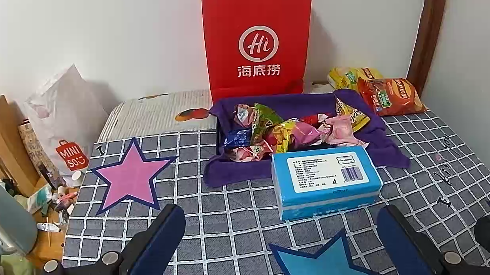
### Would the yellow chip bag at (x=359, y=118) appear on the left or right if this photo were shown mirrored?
left

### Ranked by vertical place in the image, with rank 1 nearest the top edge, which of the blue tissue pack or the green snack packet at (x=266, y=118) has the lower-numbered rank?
the green snack packet

